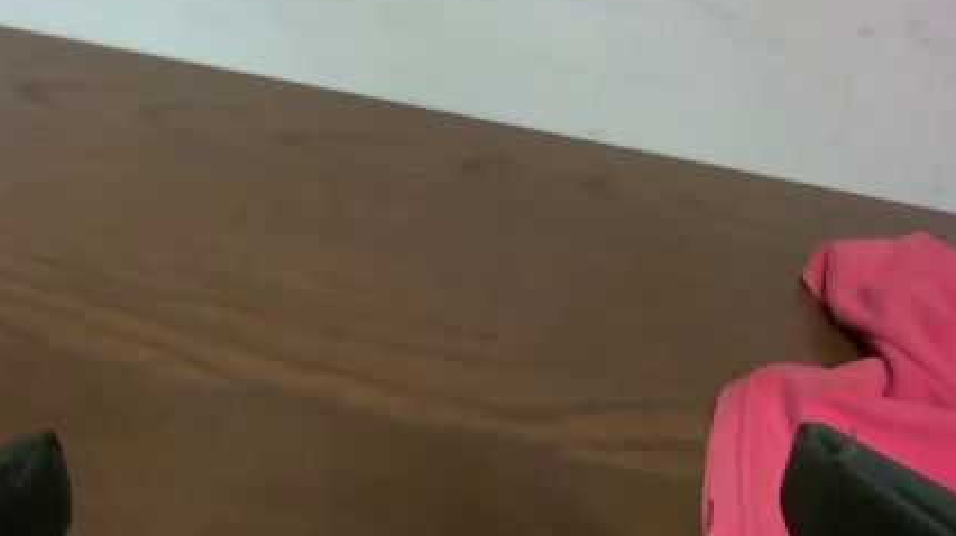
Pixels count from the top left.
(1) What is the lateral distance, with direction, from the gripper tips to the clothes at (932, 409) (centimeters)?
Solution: Probably 24.8 cm right.
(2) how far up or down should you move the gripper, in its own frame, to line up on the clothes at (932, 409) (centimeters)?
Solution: Move the gripper 15.7 cm down.
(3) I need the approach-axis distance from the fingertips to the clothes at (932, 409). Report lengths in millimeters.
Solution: The clothes at (932, 409): 212 mm.
